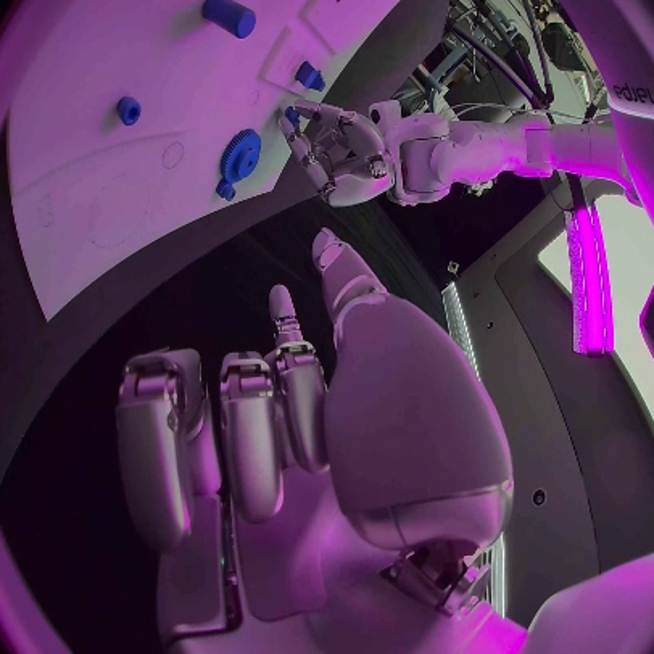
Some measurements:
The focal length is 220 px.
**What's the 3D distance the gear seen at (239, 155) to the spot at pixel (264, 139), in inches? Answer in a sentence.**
The 3D distance between the gear seen at (239, 155) and the spot at pixel (264, 139) comes to 2.5 in.

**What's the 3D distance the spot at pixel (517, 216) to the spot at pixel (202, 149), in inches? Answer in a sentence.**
The 3D distance between the spot at pixel (517, 216) and the spot at pixel (202, 149) comes to 130.4 in.

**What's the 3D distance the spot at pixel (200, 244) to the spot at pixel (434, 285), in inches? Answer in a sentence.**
The 3D distance between the spot at pixel (200, 244) and the spot at pixel (434, 285) comes to 103.9 in.

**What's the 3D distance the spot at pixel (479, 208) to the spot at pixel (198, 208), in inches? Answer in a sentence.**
The 3D distance between the spot at pixel (479, 208) and the spot at pixel (198, 208) comes to 113.5 in.

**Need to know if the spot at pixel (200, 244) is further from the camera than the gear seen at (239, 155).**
yes

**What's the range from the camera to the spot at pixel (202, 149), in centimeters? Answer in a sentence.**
The spot at pixel (202, 149) lies at roughly 18.2 cm from the camera.

